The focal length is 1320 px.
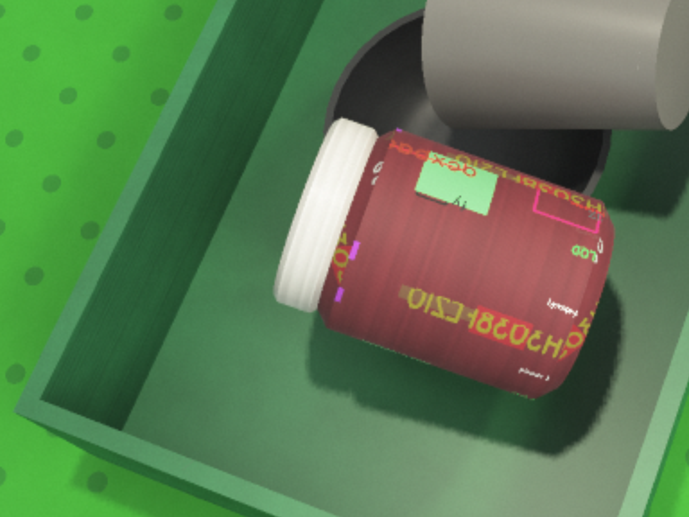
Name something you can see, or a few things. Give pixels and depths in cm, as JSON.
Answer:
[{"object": "jar", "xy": [447, 257], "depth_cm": 39.9}, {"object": "cup", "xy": [558, 36], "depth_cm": 42.2}]

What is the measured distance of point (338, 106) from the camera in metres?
0.502

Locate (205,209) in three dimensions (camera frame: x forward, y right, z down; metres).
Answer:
(0.510, -0.053, -0.019)

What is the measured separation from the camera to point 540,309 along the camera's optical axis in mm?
398

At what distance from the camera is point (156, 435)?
1.647 ft

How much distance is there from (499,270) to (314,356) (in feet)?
0.402

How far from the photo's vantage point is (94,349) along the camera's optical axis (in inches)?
18.17

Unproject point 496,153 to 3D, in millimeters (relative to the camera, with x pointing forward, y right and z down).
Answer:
(511, 59, -41)

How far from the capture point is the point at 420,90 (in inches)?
20.57

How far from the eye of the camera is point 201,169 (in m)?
0.495

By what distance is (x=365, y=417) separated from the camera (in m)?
0.489

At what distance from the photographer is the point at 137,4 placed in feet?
1.879
